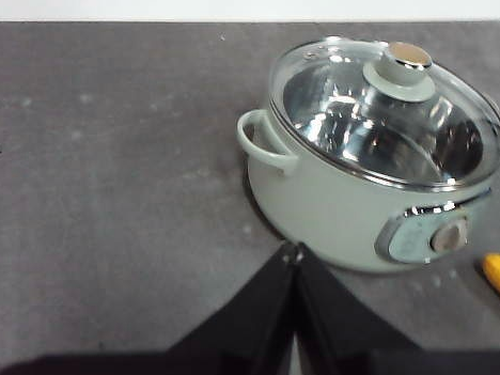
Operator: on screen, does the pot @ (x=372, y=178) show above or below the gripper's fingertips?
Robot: In the picture, the pot @ (x=372, y=178) is above the gripper's fingertips.
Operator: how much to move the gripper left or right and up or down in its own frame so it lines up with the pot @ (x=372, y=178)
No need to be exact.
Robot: Move 63 millimeters right and 77 millimeters down.
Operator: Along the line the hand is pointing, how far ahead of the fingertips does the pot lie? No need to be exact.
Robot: Roughly 242 millimeters ahead of the tips.
